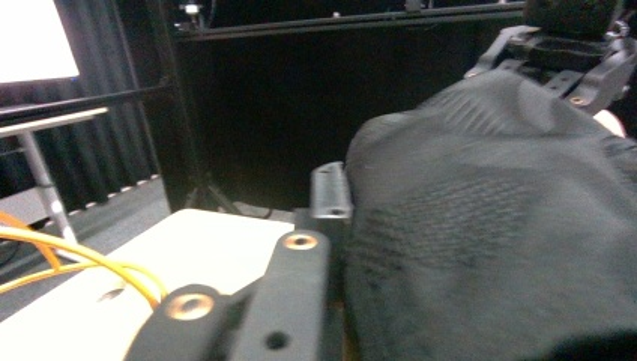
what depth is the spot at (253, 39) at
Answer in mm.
1292 millimeters
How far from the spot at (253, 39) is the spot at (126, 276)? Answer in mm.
1299 millimeters
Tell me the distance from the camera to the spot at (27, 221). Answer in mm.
1482 millimeters
